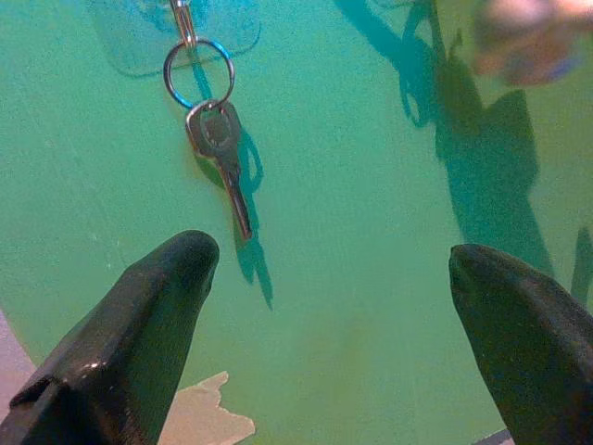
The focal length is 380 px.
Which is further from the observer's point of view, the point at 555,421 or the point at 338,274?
the point at 338,274

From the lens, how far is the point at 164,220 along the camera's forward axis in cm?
14.5

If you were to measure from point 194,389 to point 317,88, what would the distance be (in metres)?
0.141

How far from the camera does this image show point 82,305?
14.7 centimetres

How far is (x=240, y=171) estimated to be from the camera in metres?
0.145

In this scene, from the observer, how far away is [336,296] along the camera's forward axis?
0.592 feet

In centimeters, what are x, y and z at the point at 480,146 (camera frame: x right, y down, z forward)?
(8.5, -3.5, 17.7)

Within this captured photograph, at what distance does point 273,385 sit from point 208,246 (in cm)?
11.5

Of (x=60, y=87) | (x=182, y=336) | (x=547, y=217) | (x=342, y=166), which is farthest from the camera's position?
(x=547, y=217)

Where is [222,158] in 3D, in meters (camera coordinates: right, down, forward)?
(-0.028, -0.023, 0.137)

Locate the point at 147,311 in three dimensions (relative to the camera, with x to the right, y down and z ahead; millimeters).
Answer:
(-26, 15, 65)

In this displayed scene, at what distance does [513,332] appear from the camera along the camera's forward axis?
2.93 inches

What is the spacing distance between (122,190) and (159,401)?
0.290 feet

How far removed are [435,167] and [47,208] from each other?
158 mm

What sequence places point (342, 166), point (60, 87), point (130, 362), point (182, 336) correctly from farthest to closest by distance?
point (342, 166), point (60, 87), point (182, 336), point (130, 362)

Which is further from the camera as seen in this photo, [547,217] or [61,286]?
[547,217]

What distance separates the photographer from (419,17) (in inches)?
5.86

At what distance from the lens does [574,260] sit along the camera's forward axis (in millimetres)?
223

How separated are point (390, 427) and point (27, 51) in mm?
245

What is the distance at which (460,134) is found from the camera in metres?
0.172

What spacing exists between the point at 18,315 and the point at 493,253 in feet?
0.533

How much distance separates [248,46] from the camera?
0.444 feet

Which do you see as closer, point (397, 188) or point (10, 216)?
point (10, 216)
